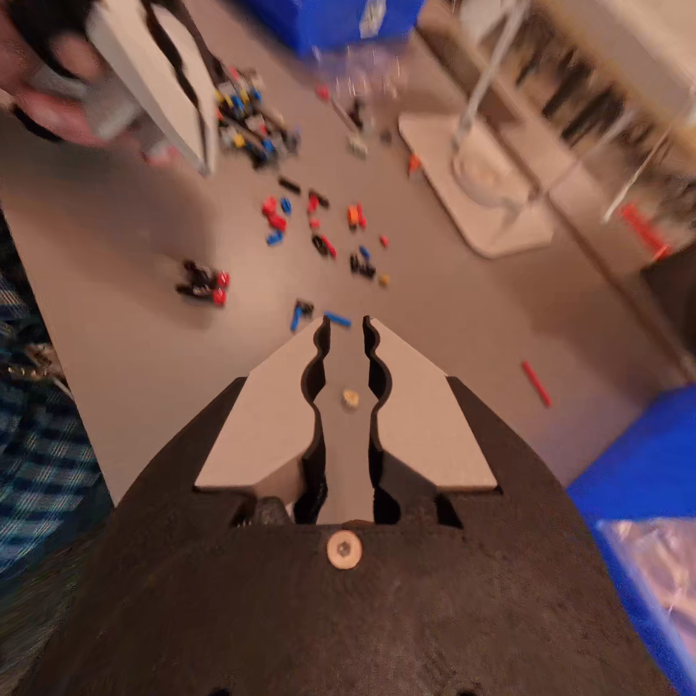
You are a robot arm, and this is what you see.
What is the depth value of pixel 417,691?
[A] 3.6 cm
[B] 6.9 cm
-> A
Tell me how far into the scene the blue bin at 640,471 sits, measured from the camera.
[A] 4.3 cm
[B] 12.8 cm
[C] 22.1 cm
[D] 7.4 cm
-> C
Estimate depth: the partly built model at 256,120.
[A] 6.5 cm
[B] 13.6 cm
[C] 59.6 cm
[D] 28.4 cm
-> D
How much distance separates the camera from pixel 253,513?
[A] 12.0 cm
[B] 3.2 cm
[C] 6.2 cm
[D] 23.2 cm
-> C
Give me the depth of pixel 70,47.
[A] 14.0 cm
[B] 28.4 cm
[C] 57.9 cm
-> A
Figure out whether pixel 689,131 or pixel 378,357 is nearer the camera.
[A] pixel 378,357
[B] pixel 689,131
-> A
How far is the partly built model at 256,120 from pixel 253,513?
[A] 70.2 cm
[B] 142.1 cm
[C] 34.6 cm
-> C
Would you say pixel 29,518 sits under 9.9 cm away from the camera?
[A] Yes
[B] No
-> B
